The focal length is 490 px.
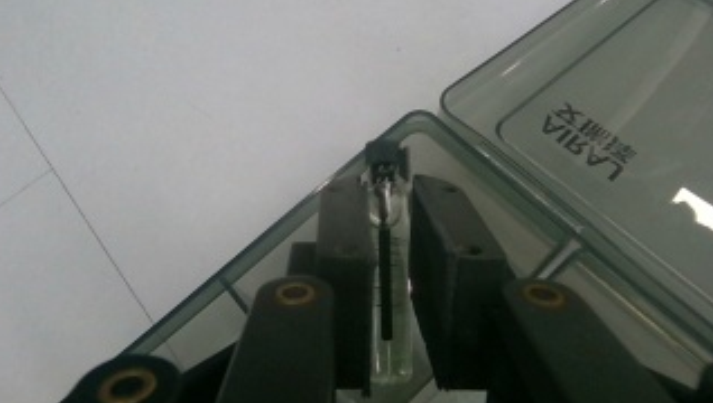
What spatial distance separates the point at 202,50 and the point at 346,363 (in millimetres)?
155

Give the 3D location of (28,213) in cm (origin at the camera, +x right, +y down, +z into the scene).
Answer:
(-11.6, 0.4, 16.8)

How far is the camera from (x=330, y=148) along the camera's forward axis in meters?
0.170

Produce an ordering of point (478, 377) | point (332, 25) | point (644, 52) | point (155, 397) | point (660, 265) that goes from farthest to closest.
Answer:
point (332, 25)
point (644, 52)
point (660, 265)
point (478, 377)
point (155, 397)

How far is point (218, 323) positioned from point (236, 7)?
0.130m

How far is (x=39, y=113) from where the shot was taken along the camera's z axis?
185mm

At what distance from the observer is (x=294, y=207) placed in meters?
0.159

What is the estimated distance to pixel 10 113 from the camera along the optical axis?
18.6 centimetres

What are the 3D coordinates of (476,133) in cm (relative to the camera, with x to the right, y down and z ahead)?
(3.9, -2.3, 16.2)

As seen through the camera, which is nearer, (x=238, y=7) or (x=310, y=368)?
(x=310, y=368)

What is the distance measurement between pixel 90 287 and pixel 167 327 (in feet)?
0.103

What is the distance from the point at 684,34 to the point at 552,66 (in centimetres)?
4.9

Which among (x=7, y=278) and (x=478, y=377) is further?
(x=7, y=278)

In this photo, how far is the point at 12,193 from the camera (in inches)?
6.75

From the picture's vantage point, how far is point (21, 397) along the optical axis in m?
0.142

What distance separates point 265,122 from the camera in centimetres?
17.6

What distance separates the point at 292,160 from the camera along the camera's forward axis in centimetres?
16.9

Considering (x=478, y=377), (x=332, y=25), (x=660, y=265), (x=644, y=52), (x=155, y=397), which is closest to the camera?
(x=155, y=397)

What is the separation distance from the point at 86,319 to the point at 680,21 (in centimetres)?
22.6

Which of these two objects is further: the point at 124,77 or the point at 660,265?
the point at 124,77

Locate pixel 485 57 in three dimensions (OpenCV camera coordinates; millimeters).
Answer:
(48, -54, 181)

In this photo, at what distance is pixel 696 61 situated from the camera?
16.8 cm

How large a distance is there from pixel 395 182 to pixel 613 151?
9.3 centimetres
